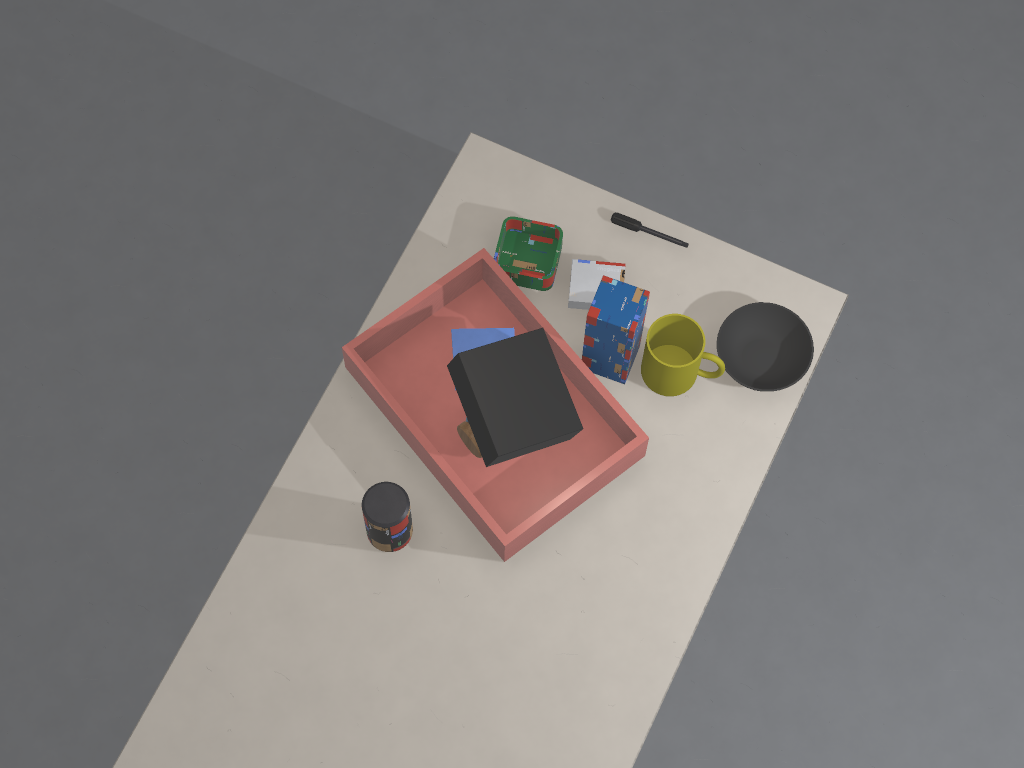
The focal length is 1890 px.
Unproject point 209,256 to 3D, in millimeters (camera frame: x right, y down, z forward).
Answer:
(-580, -244, 3618)

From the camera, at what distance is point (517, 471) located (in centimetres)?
272.7

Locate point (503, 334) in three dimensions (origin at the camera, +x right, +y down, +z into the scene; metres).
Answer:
(-0.012, -0.072, 2.755)

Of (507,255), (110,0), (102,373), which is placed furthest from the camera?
(110,0)

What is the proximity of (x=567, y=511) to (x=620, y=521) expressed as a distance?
79mm

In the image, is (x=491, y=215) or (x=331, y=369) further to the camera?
(x=331, y=369)

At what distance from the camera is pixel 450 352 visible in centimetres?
279.7

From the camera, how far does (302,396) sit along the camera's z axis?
3.511 m

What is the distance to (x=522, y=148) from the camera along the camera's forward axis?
146.30 inches

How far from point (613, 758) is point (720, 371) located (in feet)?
1.880

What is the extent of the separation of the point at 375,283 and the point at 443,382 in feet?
2.819

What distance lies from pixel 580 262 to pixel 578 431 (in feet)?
0.987

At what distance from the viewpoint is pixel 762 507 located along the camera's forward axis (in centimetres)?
343.9

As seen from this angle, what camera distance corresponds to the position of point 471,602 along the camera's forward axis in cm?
265.5

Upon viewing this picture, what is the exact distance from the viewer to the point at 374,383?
2.699 metres

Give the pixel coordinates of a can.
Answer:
(387, 516)

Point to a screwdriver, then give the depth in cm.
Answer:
(639,226), 286.5 cm

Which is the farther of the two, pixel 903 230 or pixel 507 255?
pixel 903 230

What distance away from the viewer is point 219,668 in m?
2.615
